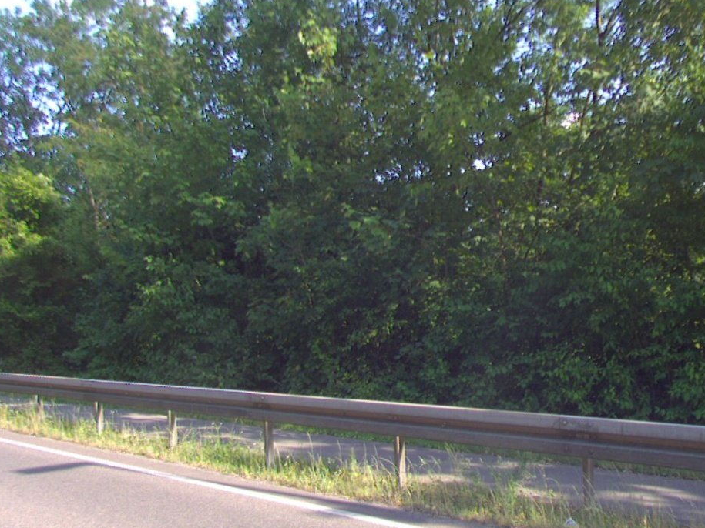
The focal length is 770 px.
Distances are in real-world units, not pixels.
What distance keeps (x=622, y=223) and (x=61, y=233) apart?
1727cm

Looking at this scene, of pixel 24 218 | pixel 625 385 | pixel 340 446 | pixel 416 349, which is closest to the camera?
pixel 625 385

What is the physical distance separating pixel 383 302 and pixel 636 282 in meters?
4.98

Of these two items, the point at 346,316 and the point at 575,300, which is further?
the point at 346,316

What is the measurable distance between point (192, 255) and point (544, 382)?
9155 millimetres

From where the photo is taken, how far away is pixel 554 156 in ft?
41.4

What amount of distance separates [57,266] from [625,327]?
18.2 meters

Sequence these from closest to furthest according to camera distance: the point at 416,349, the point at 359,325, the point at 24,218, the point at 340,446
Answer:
the point at 340,446 → the point at 416,349 → the point at 359,325 → the point at 24,218

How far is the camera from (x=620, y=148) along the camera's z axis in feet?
39.1

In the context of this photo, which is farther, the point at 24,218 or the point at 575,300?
the point at 24,218

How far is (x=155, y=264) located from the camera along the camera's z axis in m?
18.3

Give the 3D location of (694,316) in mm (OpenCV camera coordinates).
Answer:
(3880, 574, 8420)

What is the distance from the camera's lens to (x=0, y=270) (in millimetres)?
21772

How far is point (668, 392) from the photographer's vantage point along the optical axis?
980 centimetres

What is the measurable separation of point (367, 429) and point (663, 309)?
13.2 feet

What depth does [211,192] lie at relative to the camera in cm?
1664

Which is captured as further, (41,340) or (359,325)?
(41,340)

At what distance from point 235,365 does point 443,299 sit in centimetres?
449

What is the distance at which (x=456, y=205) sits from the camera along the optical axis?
1191 cm

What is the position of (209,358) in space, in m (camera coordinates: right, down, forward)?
(-2.80, 1.83, 15.38)

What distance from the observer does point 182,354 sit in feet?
51.9

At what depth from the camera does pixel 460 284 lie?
1136cm

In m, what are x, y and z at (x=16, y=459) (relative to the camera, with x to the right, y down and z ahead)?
(-4.00, 2.28, 9.39)
